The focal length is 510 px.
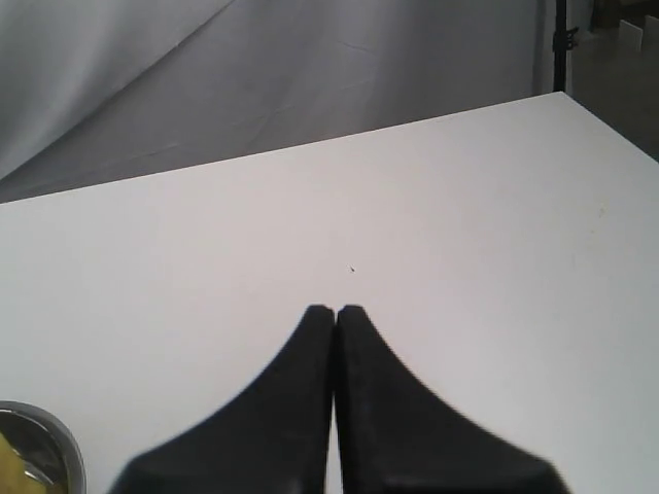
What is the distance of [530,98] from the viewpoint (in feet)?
2.283

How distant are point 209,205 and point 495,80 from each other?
0.927m

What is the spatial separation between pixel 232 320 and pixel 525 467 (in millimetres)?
389

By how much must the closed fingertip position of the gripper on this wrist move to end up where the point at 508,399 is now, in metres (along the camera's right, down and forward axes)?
(0.111, 0.074, 0.200)

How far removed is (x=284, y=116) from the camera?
48.91 inches

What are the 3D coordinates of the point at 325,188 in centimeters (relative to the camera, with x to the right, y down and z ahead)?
(-0.3, -4.5, 59.1)

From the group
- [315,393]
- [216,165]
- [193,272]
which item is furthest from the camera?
[216,165]

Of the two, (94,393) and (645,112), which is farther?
(645,112)

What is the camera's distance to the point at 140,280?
0.502 metres

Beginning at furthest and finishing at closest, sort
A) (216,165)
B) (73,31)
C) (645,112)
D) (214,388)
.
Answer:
(645,112) > (73,31) > (216,165) > (214,388)

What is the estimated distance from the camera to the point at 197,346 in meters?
0.409

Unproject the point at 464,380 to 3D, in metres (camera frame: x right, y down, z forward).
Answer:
(0.090, 0.101, 0.337)

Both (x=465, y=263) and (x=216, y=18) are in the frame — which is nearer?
(x=465, y=263)

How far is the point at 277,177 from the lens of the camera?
2.088 ft

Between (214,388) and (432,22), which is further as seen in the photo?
(432,22)

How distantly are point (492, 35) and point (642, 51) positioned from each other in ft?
8.462

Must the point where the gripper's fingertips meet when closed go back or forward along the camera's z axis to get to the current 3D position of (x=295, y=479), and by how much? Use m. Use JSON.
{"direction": "back", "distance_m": 0.069}

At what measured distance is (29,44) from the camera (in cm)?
106.9

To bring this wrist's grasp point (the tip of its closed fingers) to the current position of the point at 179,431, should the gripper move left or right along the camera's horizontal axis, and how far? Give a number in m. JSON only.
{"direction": "left", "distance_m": 0.101}

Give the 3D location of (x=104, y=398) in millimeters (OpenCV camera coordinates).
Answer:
(-166, 127, 380)

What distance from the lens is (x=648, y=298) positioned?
366 millimetres

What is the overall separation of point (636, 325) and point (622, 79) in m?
3.032

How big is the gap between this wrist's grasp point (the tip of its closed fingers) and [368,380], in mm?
40

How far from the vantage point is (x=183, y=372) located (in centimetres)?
38.8

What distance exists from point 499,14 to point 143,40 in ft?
2.638

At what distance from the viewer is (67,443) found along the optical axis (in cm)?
32.6

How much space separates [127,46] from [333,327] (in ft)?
3.835
